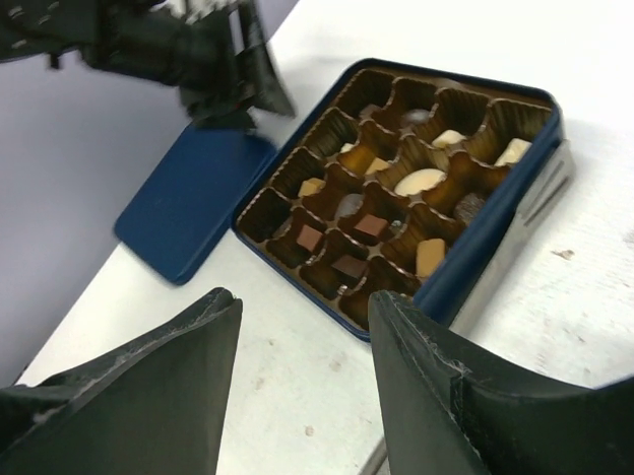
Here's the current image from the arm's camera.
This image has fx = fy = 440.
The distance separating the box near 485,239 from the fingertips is 14.3 cm.
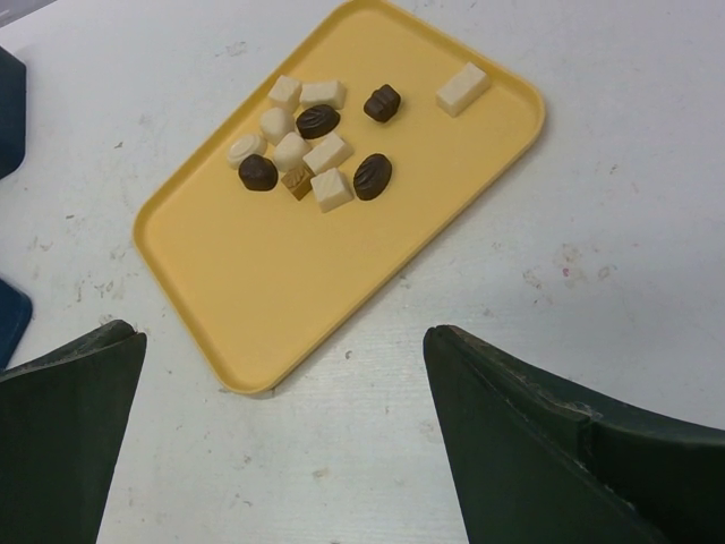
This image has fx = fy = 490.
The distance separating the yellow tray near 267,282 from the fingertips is 24.1 cm.
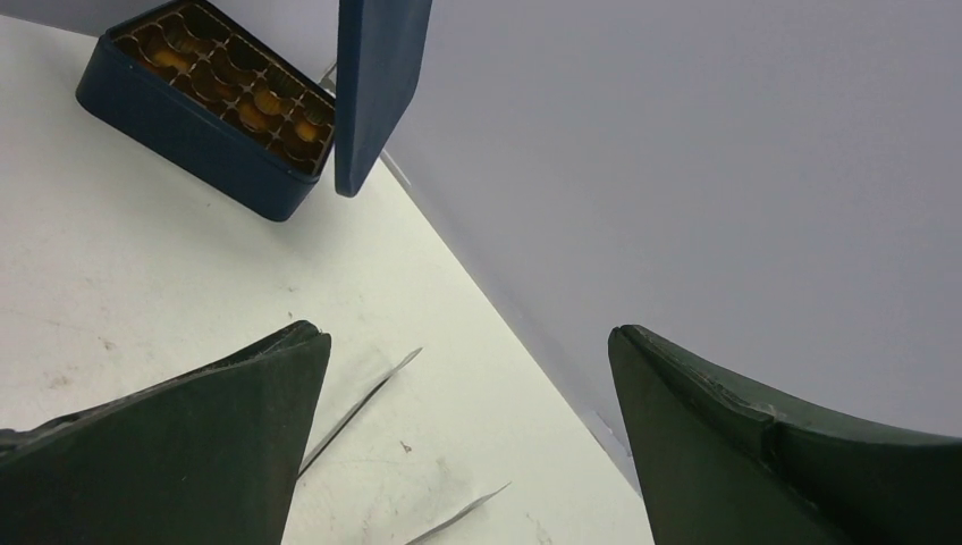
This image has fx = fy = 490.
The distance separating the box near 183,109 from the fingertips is 34.9 cm.
